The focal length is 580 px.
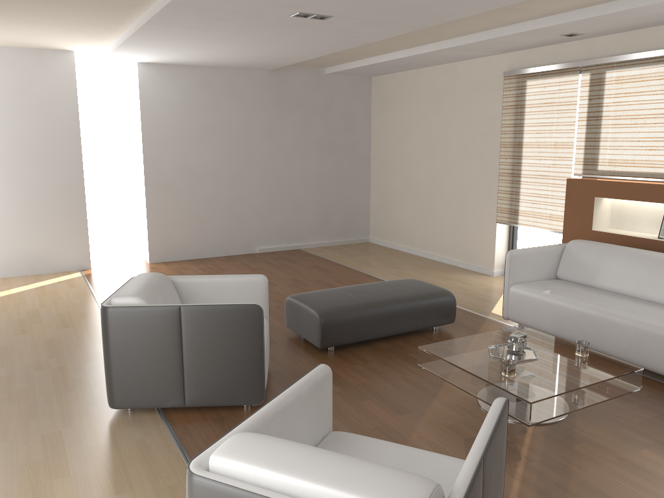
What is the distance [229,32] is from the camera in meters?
5.09

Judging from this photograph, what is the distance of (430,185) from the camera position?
25.1ft

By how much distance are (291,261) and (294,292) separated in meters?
1.57

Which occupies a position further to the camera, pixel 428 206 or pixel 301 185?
pixel 301 185

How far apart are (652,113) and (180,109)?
5.31m

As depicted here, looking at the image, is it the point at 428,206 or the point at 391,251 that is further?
the point at 391,251

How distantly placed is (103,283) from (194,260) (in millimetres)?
1447

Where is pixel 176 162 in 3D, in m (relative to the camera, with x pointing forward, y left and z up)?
(7.44, 2.01, 1.12)

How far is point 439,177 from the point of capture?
294 inches

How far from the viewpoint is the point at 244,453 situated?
63.1 inches

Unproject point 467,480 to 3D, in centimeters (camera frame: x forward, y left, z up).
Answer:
(155, -36, -62)

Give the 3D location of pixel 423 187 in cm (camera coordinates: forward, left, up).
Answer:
(778, -124, 84)

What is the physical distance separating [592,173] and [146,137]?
16.9 feet

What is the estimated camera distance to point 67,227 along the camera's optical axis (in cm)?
694

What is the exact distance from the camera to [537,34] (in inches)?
204

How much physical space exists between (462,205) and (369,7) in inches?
138

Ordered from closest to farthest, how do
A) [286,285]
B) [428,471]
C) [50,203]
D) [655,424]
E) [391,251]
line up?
[428,471] → [655,424] → [286,285] → [50,203] → [391,251]

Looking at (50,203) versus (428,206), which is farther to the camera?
(428,206)

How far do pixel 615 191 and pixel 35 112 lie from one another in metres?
6.20

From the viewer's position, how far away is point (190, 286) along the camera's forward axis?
154 inches

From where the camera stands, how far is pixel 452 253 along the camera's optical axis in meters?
7.38

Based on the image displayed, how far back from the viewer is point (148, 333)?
321 centimetres

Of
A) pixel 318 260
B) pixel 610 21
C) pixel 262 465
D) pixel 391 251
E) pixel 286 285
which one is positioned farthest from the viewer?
pixel 391 251
